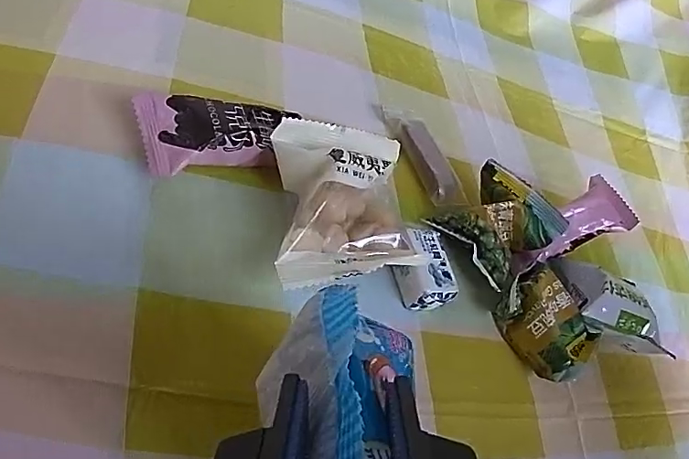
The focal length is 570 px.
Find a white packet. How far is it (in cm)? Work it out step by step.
Position in the image: (347, 227)
Edges: (324, 124), (353, 274)
Span in pixels = √((353 - 324)² + (274 - 124)²) = 153 px
Physical span ≈ 5.9 cm
Distance from the camera = focal length · physical span / span in pixels = 570 · 5.9 / 153 = 22.0 cm
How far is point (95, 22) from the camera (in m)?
0.244
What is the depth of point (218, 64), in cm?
26.7
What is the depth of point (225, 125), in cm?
20.9
